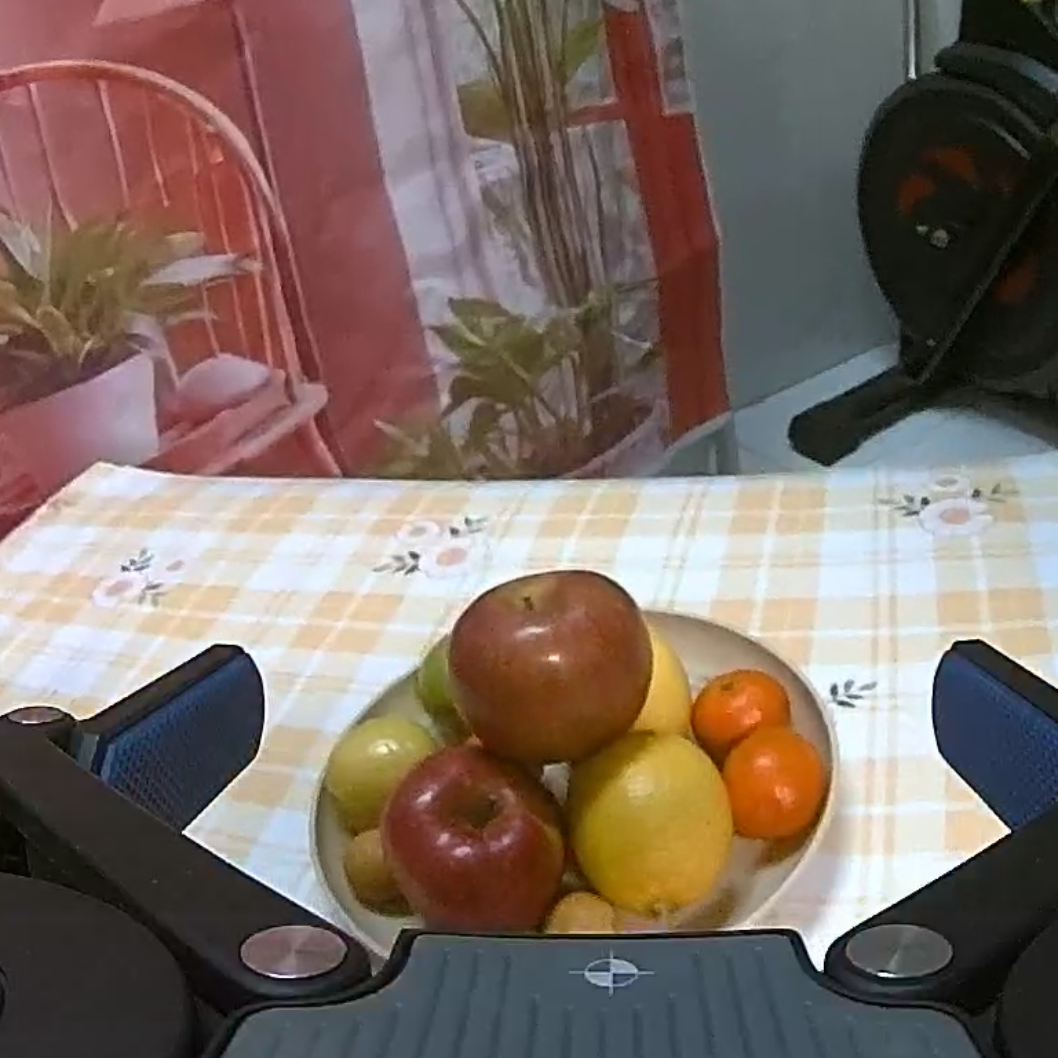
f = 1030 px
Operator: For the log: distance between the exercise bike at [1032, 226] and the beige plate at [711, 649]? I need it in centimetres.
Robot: They're about 104.5 cm apart.
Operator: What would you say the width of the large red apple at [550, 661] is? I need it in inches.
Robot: 2.5 in wide.
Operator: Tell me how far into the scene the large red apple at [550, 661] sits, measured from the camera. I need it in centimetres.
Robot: About 30.4 cm from the camera.
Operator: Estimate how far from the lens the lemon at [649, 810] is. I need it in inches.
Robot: Close to 11.9 in.
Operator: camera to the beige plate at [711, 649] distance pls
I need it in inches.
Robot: Looks like 16.3 in.
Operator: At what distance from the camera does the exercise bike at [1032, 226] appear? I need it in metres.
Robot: I'd say 1.253 m.
